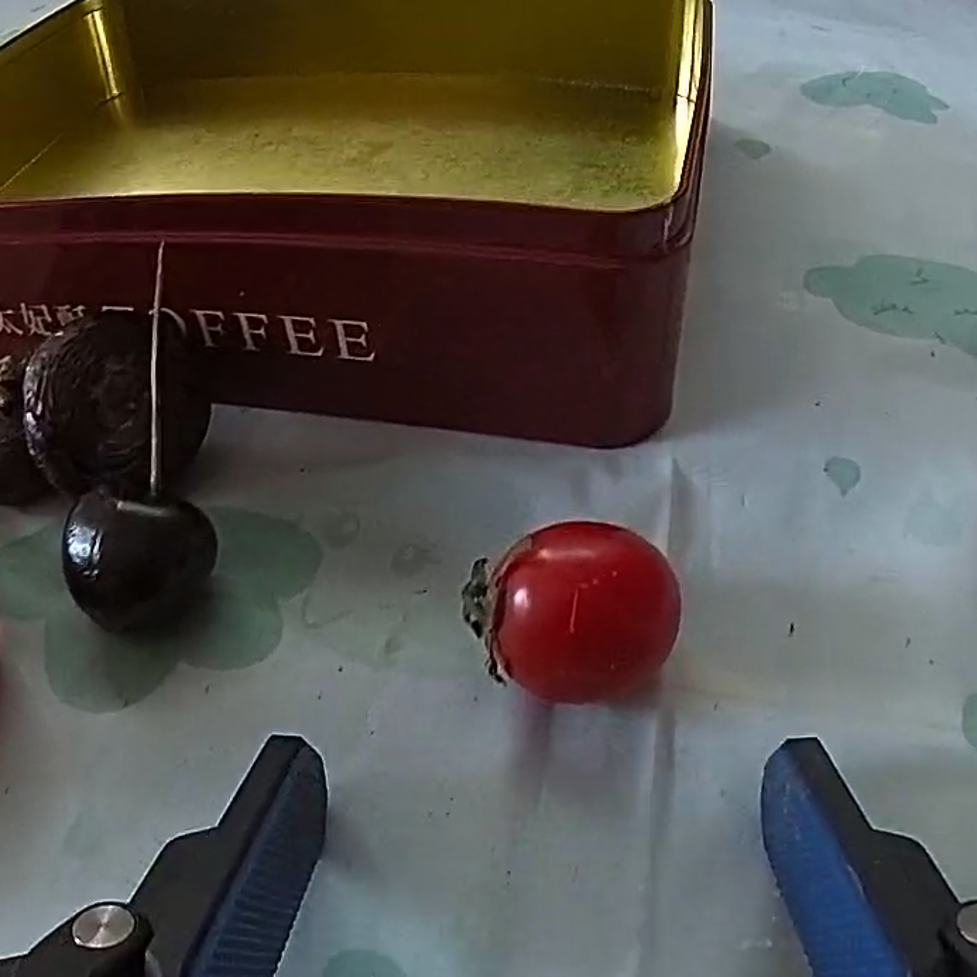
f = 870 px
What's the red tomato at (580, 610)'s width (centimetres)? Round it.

3 cm.

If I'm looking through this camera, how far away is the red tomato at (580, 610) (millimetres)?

119 mm.

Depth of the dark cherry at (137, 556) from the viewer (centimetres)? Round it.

13 cm.

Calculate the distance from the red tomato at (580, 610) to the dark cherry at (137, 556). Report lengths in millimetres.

71 mm.

